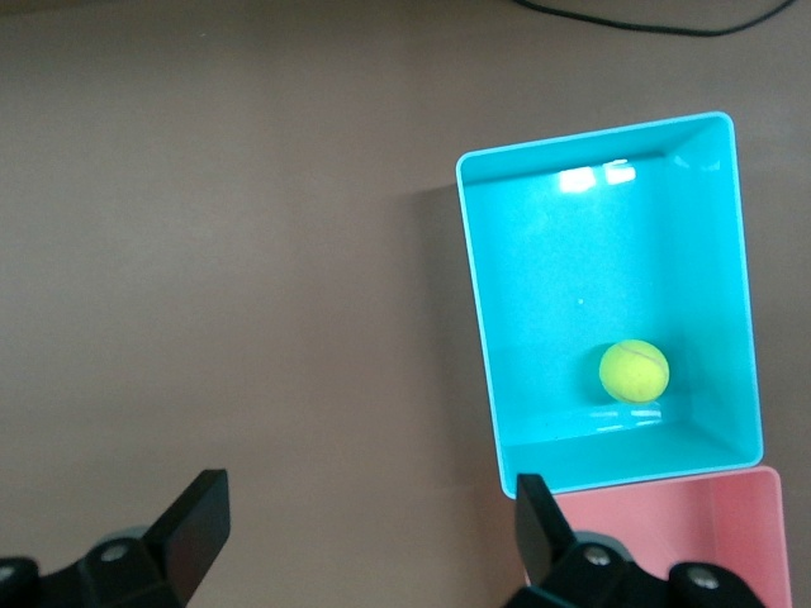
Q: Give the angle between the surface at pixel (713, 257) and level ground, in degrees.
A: 86 deg
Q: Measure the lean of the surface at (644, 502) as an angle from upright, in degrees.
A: 89 deg
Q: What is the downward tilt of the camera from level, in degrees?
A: 84 deg
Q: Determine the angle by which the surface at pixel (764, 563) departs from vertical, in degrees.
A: 6 deg
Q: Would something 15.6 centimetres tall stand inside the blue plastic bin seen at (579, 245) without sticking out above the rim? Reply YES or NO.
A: NO
